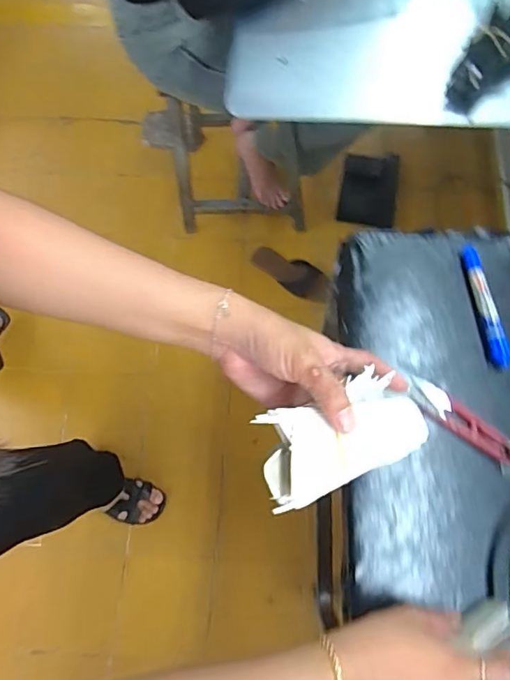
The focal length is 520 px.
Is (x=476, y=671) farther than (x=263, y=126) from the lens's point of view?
No

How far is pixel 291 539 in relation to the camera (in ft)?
3.955

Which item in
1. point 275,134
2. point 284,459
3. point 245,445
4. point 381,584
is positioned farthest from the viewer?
point 245,445

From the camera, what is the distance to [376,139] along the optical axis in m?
1.382

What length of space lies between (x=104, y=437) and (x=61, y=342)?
10.37 inches

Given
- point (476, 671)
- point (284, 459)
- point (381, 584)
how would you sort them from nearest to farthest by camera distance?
point (284, 459), point (476, 671), point (381, 584)

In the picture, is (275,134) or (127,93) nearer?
(275,134)

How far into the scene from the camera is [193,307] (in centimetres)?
36.8

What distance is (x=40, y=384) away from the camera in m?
1.316

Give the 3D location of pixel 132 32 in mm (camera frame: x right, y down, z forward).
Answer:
(-207, -518, 832)

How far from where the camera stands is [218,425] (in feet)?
4.284

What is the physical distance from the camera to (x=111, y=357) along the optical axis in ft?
4.403

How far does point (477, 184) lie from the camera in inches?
54.07

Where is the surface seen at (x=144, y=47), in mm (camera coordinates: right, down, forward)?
(-190, -502, 848)

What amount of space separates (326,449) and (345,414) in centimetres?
2.9

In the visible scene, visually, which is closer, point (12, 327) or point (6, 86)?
point (12, 327)

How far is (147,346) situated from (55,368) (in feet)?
0.757

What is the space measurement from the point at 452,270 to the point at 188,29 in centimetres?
59.5

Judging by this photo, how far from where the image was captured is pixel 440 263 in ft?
1.886

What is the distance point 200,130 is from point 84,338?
0.684m

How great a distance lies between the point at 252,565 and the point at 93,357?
623 millimetres

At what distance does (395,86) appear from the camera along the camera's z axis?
724mm

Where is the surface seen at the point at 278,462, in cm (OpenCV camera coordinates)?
(1.6, 8.1, 35.8)
